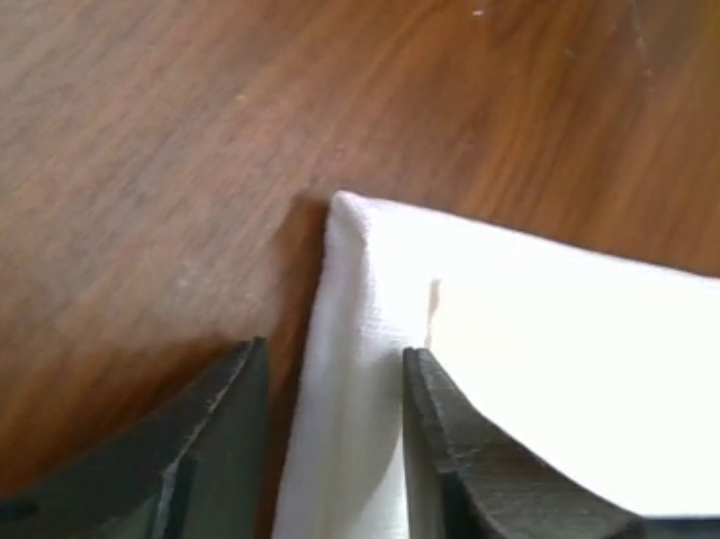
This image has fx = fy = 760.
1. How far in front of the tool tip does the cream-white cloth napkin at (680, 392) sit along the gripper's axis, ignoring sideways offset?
1.6 in
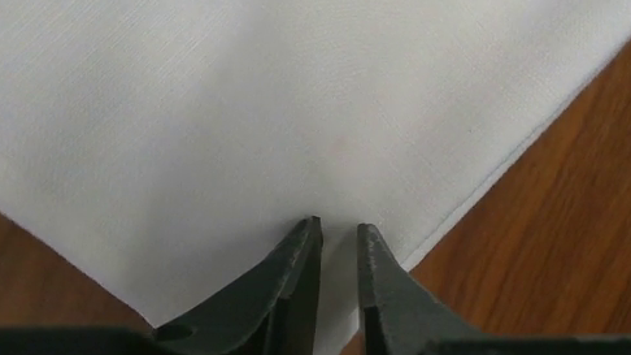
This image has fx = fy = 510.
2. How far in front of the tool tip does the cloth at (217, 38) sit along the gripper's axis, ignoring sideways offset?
1.1 in
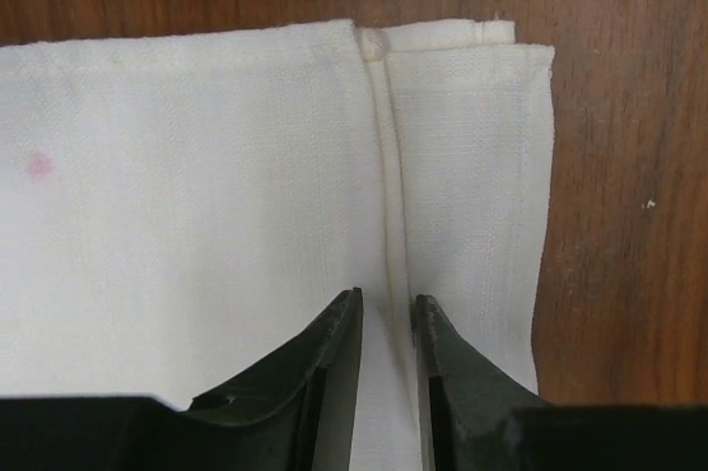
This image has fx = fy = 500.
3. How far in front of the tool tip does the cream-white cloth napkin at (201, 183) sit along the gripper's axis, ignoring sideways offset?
1.3 in
